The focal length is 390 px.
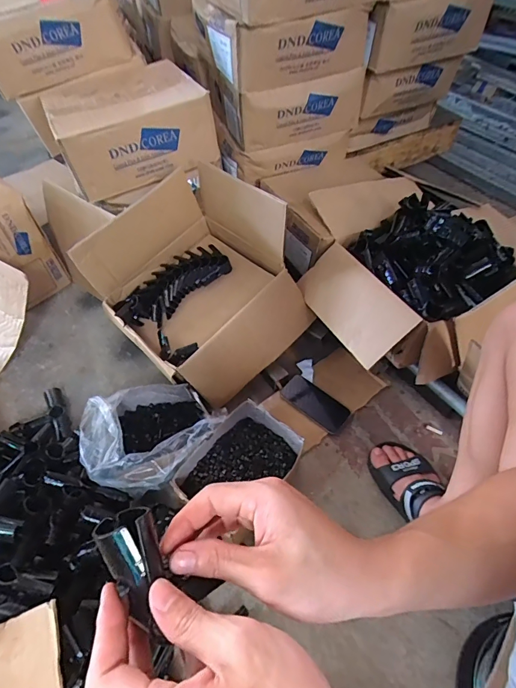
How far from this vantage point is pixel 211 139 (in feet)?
2.935

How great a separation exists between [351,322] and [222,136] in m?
0.643

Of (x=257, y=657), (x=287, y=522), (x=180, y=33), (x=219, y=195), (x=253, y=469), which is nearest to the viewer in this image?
(x=257, y=657)

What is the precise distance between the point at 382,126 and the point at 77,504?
120.1 cm

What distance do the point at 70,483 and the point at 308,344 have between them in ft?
1.803

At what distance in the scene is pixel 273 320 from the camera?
834mm

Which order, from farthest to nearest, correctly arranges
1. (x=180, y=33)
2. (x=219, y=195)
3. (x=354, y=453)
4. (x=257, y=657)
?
(x=180, y=33), (x=219, y=195), (x=354, y=453), (x=257, y=657)

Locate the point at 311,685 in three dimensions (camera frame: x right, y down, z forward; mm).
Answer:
(27, 171, 195)

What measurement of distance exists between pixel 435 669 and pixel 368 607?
492 millimetres

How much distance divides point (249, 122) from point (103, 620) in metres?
0.989

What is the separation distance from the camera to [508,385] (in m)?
0.483

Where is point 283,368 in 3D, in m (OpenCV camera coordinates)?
(0.057, 0.054, 0.861)

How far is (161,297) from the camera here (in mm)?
885

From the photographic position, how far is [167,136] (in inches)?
33.29

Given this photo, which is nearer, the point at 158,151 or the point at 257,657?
the point at 257,657

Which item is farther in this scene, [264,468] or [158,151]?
[158,151]

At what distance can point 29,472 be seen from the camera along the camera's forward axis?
64.3cm

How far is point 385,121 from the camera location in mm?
1101

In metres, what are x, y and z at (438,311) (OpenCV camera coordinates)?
(0.314, -0.057, 0.676)

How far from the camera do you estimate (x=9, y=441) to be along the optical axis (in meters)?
0.748

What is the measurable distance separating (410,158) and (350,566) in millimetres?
1338

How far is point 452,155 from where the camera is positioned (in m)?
1.447

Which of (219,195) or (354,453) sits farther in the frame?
(219,195)
